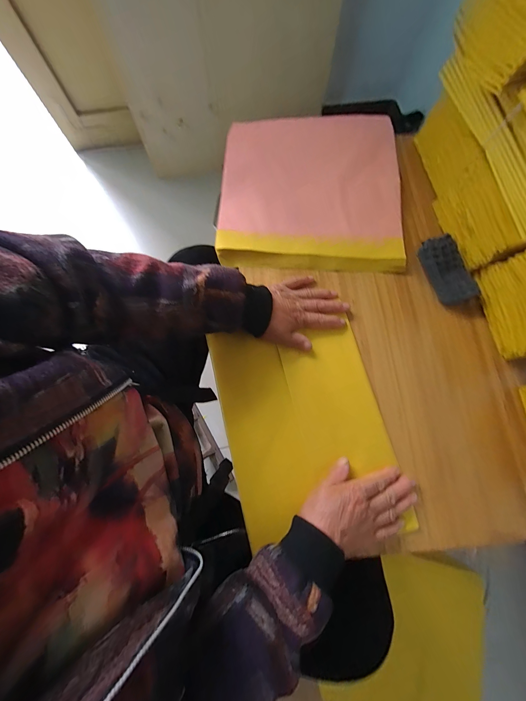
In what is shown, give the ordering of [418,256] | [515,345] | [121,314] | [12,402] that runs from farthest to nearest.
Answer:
[418,256]
[515,345]
[121,314]
[12,402]

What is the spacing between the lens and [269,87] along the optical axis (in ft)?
2.848

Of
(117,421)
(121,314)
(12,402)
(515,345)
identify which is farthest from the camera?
(515,345)

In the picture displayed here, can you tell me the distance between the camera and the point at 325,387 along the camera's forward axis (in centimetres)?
38.9

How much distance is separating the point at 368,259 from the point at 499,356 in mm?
246

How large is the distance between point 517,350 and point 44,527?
53.4cm

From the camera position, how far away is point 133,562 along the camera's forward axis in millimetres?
208

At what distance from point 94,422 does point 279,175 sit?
45.6 cm

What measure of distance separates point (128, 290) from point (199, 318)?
0.083 meters

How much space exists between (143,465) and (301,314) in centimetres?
26.9

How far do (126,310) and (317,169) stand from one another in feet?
1.288

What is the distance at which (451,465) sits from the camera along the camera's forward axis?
364 mm

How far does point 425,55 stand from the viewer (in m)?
0.942

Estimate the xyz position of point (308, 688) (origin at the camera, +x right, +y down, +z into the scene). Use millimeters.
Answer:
(113, 843, 677)

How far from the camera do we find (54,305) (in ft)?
0.757

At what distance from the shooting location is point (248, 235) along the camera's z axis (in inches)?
16.77

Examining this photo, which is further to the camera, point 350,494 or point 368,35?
point 368,35

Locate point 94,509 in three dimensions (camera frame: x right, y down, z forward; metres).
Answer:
(-0.131, 0.124, 0.211)

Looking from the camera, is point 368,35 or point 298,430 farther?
point 368,35

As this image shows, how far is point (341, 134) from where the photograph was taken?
1.554 feet

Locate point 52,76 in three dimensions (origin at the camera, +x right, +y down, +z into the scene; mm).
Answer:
(-639, -835, 826)

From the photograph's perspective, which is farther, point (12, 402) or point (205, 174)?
point (205, 174)

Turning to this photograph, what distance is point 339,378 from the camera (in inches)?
15.43
